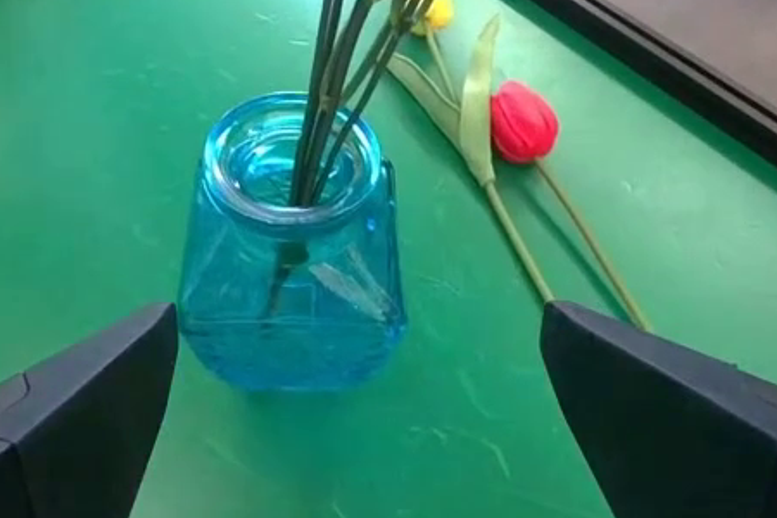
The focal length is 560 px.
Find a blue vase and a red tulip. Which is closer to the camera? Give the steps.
Blue vase: pixel (294, 327), depth ≈ 16.2 cm
Red tulip: pixel (524, 118), depth ≈ 29.9 cm
Compare the depths: 16.2 < 29.9
Answer: blue vase
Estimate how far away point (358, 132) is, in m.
0.144
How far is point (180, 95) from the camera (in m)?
0.336
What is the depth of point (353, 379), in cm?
20.8
